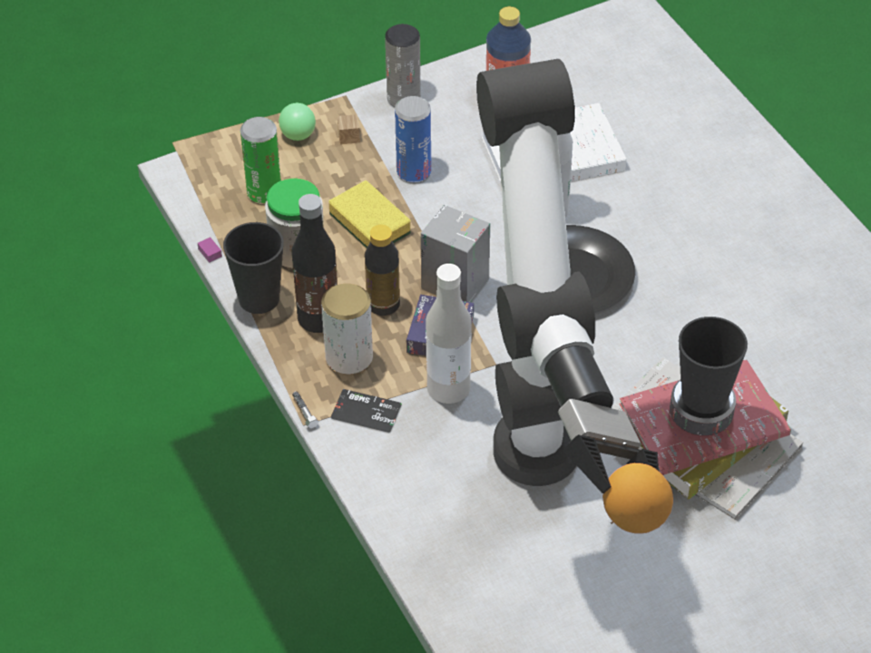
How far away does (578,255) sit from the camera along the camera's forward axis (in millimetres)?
2903

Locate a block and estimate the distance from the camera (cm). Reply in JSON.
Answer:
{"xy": [210, 249], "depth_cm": 290.0}

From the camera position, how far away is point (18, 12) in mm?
4404

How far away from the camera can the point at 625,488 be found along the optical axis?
84.61 inches

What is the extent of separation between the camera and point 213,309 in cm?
381.9

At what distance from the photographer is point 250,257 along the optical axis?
9.295 ft

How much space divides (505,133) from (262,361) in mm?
631

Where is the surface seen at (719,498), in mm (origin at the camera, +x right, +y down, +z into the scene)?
(371, 225, 2604)

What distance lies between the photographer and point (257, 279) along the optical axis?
9.080 ft

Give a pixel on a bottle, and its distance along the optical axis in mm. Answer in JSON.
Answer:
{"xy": [382, 271], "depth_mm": 2762}

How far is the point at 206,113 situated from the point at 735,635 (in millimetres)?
2079

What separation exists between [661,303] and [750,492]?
0.356m

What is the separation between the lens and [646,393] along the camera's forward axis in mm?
2670

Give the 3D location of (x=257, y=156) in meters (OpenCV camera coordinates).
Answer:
(-0.259, -0.247, 2.901)

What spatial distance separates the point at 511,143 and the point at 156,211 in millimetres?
1798

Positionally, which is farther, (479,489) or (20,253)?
(20,253)

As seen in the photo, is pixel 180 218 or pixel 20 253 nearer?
pixel 180 218

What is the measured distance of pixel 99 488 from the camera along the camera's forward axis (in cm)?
353.9

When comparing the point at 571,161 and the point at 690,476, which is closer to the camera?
the point at 690,476
